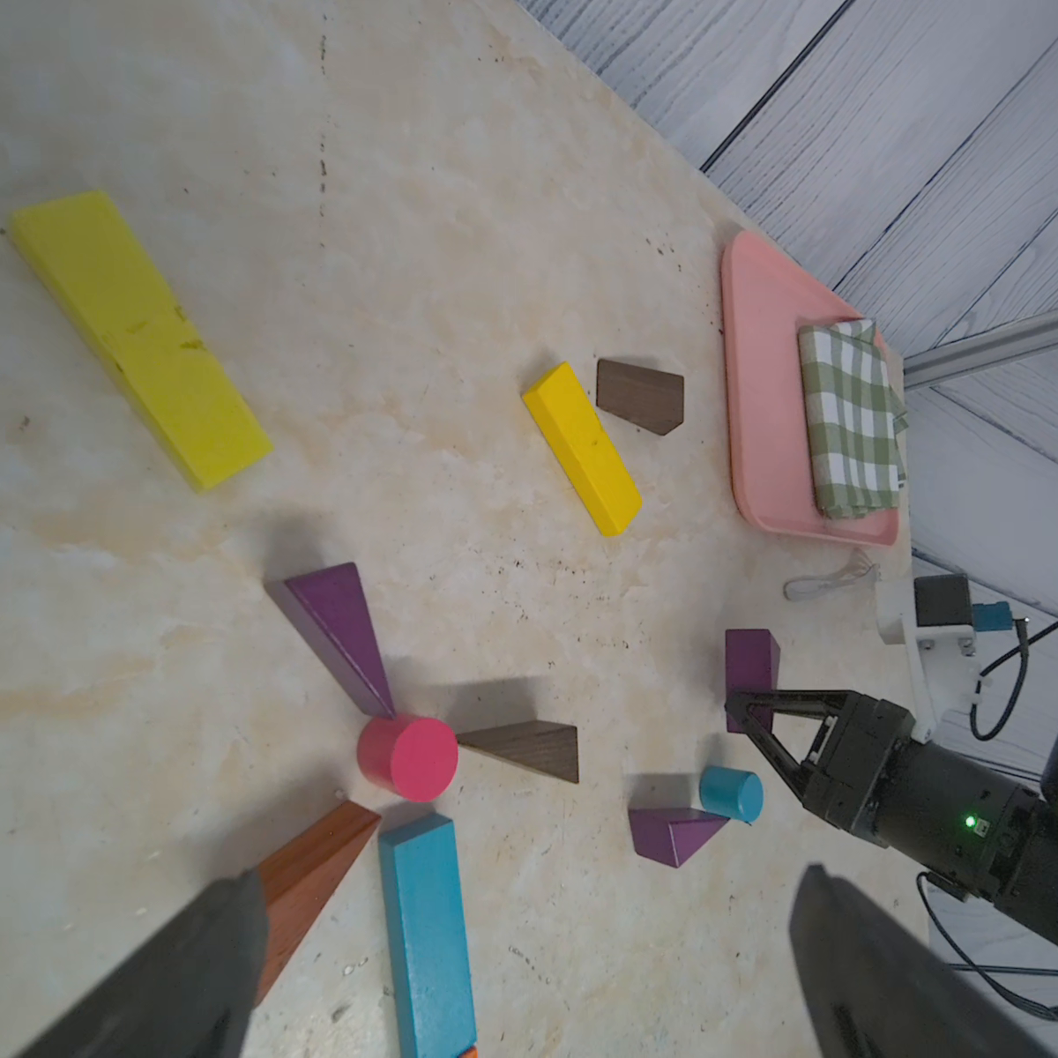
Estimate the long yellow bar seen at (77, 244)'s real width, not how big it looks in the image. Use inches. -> For the long yellow bar seen at (77, 244), the width is 1.2 inches.
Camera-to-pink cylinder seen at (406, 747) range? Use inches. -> The camera is separated from the pink cylinder seen at (406, 747) by 8.8 inches.
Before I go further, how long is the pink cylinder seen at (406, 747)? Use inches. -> Lengthwise, the pink cylinder seen at (406, 747) comes in at around 1.6 inches.
